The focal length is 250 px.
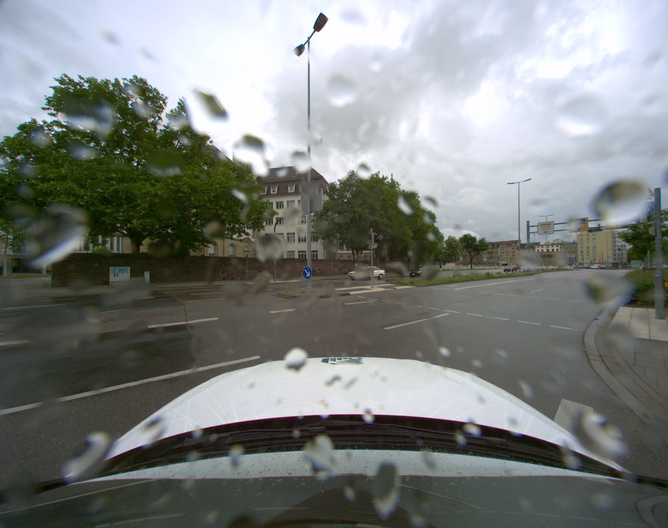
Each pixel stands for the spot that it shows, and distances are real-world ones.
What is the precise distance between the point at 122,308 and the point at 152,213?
10605 mm

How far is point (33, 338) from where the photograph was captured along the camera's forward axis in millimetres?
4748

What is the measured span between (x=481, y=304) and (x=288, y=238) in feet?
142

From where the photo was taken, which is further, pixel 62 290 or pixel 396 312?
pixel 62 290

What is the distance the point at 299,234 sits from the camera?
48.2m

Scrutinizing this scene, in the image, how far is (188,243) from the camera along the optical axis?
2563cm

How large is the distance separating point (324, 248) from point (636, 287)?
40.0 meters

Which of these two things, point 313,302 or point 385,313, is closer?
point 385,313

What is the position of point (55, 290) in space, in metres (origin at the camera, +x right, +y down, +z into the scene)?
(-16.87, 1.66, 14.88)

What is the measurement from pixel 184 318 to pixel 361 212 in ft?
108

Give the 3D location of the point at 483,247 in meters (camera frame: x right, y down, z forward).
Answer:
(43.39, -4.34, 74.85)

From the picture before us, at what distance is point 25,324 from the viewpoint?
18.6 ft

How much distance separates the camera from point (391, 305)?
8823 mm

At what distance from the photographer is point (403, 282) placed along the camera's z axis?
16.5m

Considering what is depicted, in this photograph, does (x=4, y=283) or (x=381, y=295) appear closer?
(x=381, y=295)

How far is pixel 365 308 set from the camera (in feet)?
27.2

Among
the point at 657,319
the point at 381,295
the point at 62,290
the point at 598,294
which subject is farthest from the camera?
the point at 62,290

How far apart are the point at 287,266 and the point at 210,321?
79.7ft

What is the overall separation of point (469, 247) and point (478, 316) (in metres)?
79.9

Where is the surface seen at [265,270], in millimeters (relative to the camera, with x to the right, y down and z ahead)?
(-8229, 904, 28006)

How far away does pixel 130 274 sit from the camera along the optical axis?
19488 mm

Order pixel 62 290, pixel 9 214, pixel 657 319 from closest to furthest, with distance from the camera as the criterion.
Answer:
pixel 657 319, pixel 62 290, pixel 9 214

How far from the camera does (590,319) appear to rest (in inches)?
265
